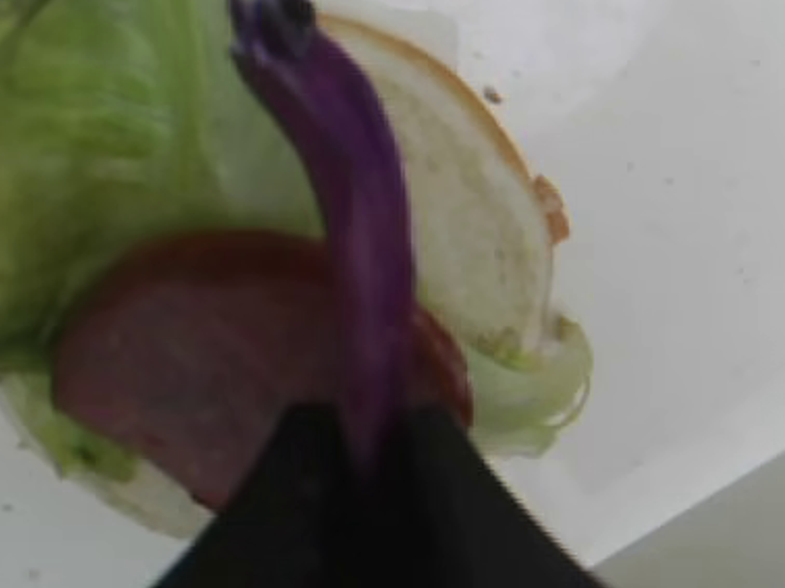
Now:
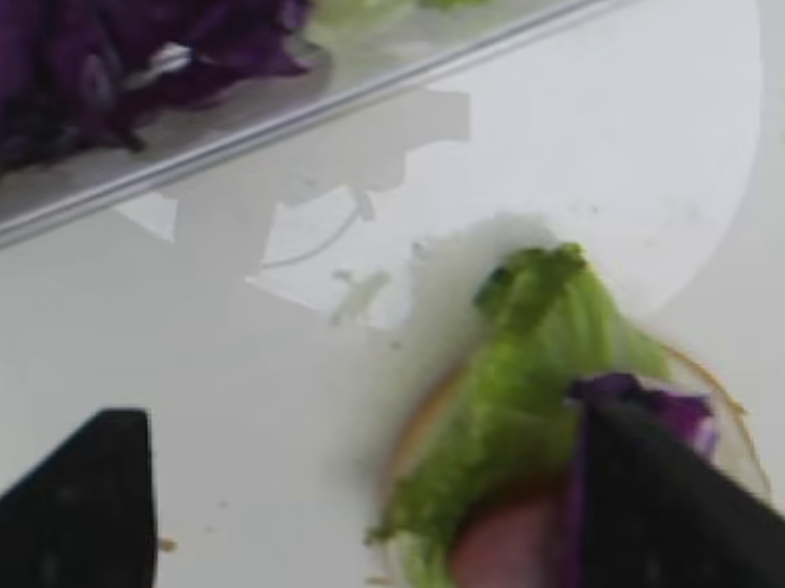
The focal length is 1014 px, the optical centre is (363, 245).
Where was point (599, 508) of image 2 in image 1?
on the gripper
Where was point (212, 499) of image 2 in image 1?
out of view
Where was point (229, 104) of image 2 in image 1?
out of view
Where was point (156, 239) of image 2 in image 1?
out of view
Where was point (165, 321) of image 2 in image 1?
out of view
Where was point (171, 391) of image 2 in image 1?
out of view
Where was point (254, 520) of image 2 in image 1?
out of view
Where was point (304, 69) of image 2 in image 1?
out of view
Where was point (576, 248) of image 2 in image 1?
out of view
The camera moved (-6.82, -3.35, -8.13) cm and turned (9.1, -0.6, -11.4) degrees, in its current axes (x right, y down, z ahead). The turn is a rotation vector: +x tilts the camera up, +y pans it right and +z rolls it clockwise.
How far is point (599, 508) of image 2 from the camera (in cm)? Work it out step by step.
Match in image 1: it moves with the camera, so can't triangulate
Depth ≈ 11.3 cm
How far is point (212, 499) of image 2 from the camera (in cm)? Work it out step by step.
Match in image 1: out of view, so can't triangulate
Depth ≈ 24.6 cm
